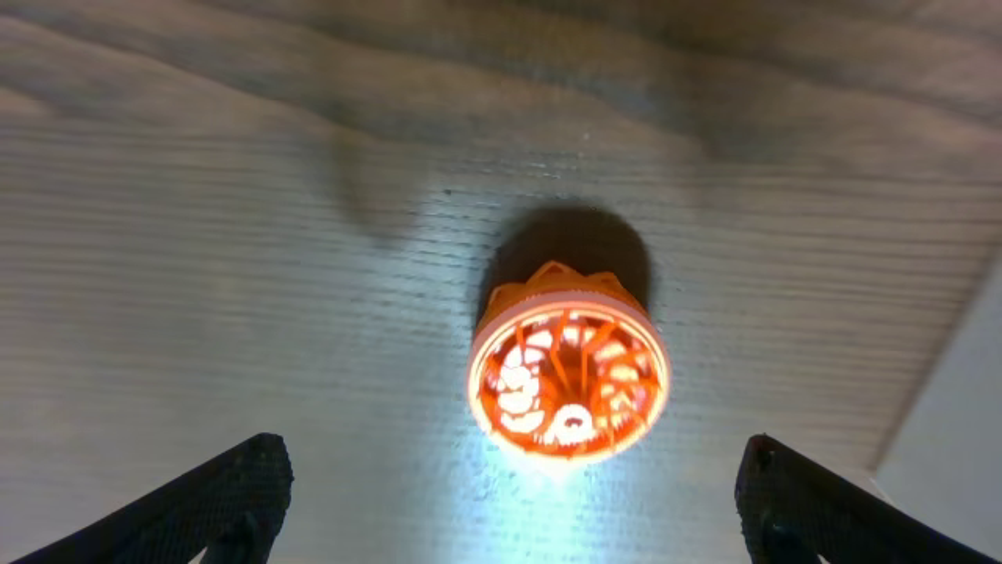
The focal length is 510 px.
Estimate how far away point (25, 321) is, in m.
0.144
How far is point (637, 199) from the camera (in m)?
0.128
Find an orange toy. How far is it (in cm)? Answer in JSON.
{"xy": [569, 373], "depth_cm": 12.1}
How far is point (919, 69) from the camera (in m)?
0.114
